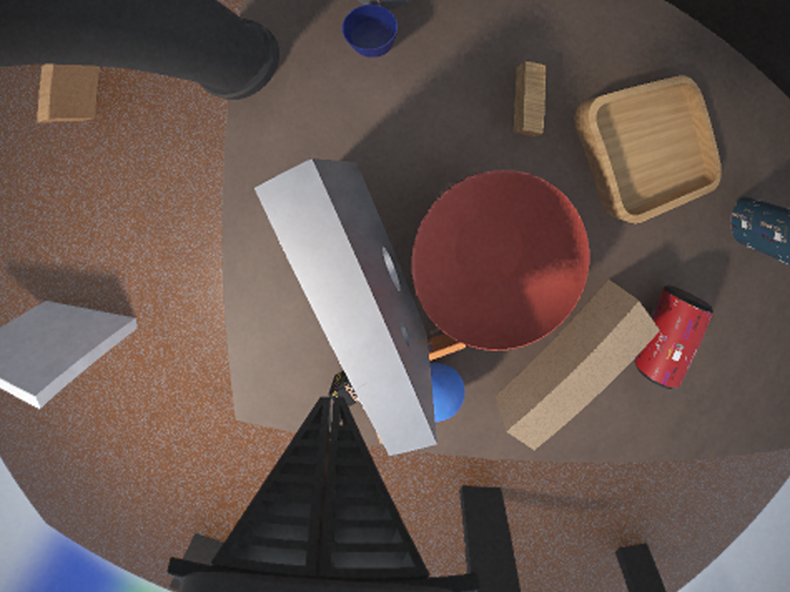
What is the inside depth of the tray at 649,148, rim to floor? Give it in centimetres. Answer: About 2.4 centimetres
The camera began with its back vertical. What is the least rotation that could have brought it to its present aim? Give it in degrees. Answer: About 70°
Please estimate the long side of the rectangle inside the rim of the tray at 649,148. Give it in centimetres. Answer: About 15.9 centimetres
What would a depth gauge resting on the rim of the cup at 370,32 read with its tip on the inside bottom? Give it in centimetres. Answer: About 2.9 centimetres
